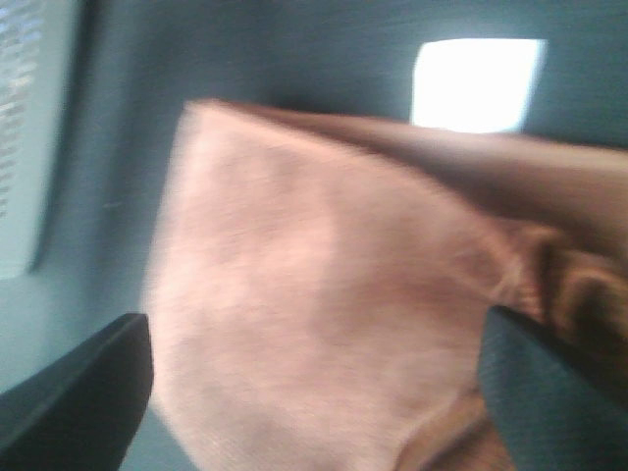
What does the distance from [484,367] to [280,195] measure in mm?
91

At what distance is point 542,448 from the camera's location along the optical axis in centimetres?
9.4

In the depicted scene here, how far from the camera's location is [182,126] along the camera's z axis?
0.244 metres

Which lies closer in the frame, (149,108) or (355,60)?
(355,60)

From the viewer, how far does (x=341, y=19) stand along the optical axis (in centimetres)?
17.7

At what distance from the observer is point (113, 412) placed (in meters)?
0.098

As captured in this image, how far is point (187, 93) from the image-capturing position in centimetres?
24.1

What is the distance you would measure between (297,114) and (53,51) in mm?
228

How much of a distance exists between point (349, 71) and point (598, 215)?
0.093 meters

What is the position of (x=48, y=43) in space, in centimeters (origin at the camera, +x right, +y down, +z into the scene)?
(-17.3, -11.4, 32.3)

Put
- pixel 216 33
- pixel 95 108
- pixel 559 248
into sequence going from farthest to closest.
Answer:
pixel 95 108, pixel 216 33, pixel 559 248

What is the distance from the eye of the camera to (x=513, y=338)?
0.103 m

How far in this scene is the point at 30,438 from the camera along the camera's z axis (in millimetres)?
70

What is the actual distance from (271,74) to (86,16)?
18.5 cm

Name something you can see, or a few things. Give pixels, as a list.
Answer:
- towel (334,285)

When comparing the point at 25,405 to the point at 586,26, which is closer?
the point at 25,405

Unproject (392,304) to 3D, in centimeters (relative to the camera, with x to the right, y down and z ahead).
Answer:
(2.5, 2.7, 15.5)

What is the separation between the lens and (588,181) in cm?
12.2
